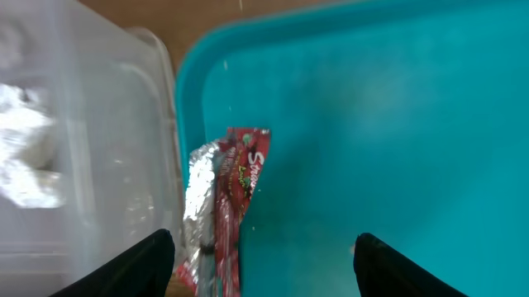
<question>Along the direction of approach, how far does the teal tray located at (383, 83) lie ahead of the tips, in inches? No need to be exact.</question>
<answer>4 inches</answer>
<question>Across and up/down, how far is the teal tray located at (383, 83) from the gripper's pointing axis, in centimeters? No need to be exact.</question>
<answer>7 centimeters right, then 4 centimeters up</answer>
